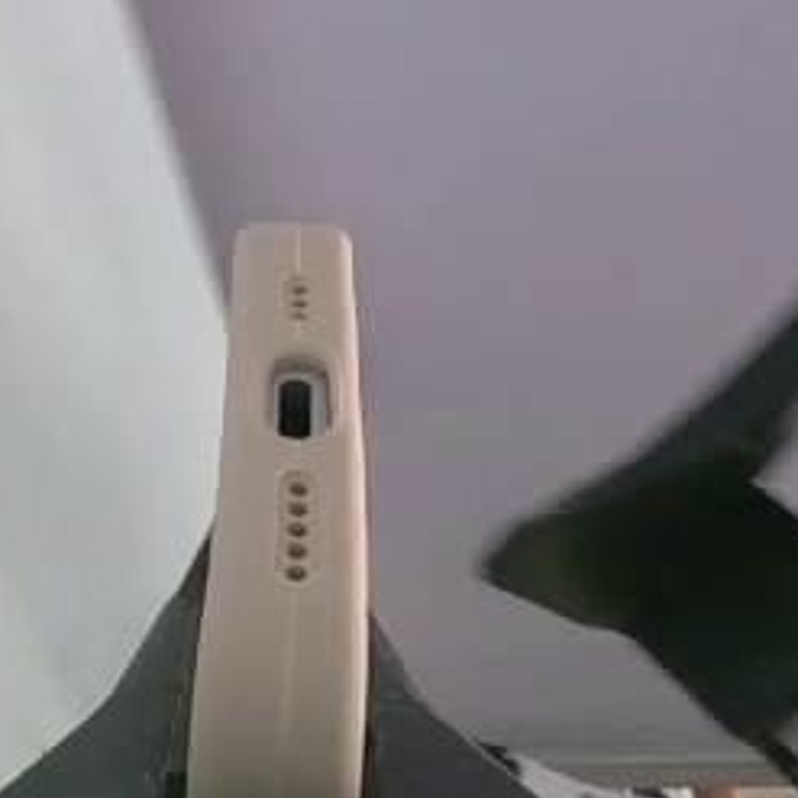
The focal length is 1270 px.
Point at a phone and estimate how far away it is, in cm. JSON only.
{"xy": [279, 712], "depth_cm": 9.2}
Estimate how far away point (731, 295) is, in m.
0.729
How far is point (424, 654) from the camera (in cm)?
93.8
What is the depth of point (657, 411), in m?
0.782
